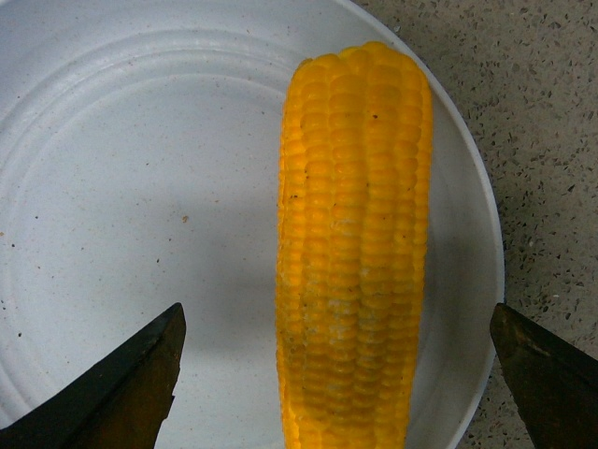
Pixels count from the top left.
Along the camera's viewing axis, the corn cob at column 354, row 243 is 10.1 cm out.
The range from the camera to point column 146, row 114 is 14.5 cm.
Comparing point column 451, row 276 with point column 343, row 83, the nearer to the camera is point column 343, row 83.
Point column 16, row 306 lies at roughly 14.9 cm from the camera.
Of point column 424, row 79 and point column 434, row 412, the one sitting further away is point column 434, row 412.
